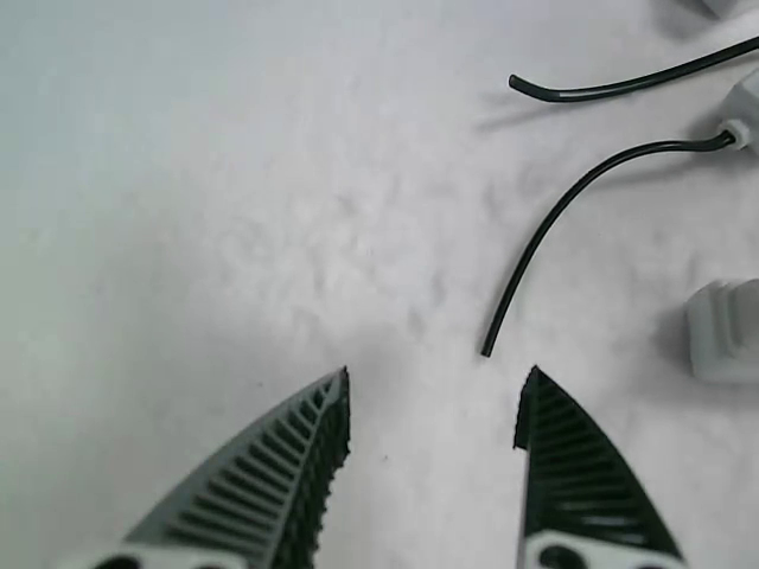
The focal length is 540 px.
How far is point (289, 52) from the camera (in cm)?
21.4
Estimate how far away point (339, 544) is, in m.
0.156
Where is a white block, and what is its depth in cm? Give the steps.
Position in the image: (721, 333)
Edge pixels: (722, 281), (722, 382)
Span in pixels = 382 − 281 = 101 px
Real span ≈ 2.9 cm
Depth = focal length × real span / span in pixels = 540 × 2.9 / 101 = 15.5 cm
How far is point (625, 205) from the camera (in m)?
0.178
